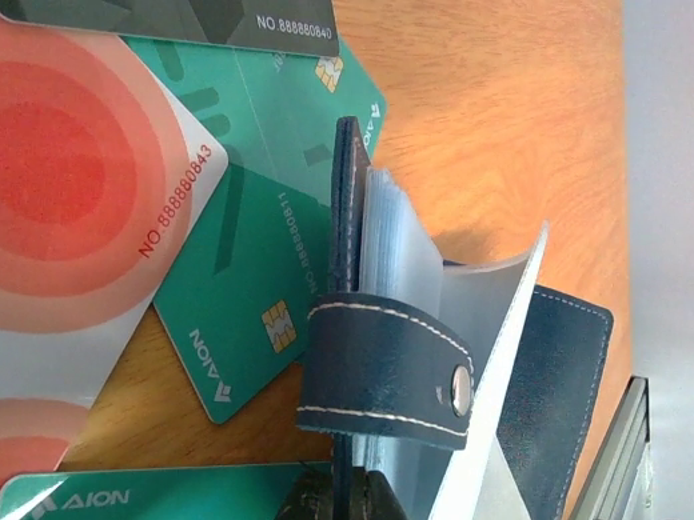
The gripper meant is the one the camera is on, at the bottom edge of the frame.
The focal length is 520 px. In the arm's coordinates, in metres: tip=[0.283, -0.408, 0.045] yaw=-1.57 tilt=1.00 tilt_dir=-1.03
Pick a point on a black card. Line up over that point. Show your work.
Black card: pixel (271, 26)
Where the gripper would land: (224, 468)
Error right in the picture ≈ 0.010 m
Error up in the picture ≈ 0.100 m
Picture right, in the arm's axes = (cos(yaw), sin(yaw)) = (cos(-1.57), sin(-1.57)) = (0.001, -1.000)
Picture up, in the arm's axes = (-sin(yaw), cos(yaw)) = (1.000, 0.001)
Move = error right × picture right + error up × picture up = 0.010 × (0.001, -1.000) + 0.100 × (1.000, 0.001) = (0.100, -0.010) m
Target = tip + move = (0.283, -0.408) + (0.100, -0.010) = (0.383, -0.418) m
Distance to move = √(0.100² + (-0.010)²) = 0.100 m
Lined up already (within 0.02 m)? 0.100 ≥ 0.02, so no
